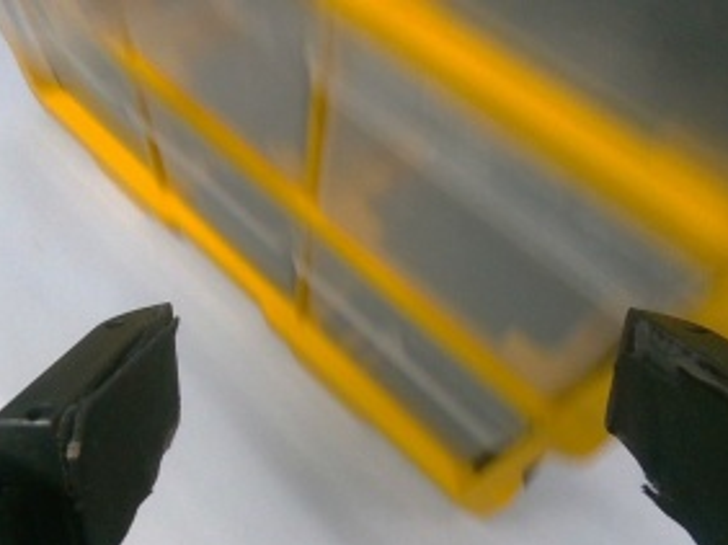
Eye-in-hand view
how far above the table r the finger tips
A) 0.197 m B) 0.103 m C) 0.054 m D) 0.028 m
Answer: A
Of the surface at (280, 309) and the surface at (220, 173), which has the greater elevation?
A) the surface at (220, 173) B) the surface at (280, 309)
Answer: A
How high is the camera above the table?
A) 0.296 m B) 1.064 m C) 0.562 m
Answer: A
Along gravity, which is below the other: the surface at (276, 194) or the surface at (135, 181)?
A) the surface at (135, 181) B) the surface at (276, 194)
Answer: A
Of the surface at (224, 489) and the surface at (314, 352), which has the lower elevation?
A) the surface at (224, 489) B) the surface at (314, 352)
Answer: A
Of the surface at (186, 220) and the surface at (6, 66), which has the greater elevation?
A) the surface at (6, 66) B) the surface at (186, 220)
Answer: B
